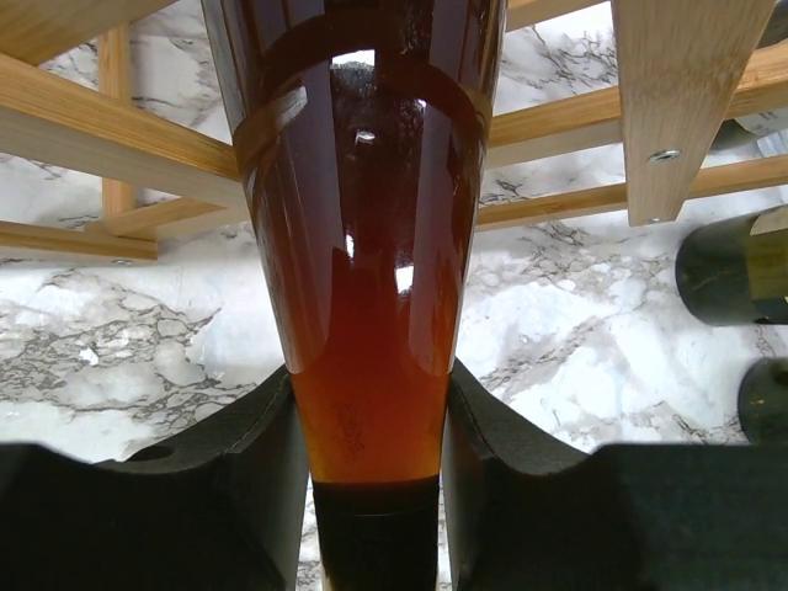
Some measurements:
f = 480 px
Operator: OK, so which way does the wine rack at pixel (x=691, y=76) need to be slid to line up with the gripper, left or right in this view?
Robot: left
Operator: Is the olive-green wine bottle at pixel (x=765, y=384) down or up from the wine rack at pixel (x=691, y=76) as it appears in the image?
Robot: down
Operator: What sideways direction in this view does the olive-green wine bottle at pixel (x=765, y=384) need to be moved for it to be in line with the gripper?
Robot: left
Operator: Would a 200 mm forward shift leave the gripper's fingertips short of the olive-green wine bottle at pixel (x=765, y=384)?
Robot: nope
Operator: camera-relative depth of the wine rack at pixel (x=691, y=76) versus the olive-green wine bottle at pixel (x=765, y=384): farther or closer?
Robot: closer
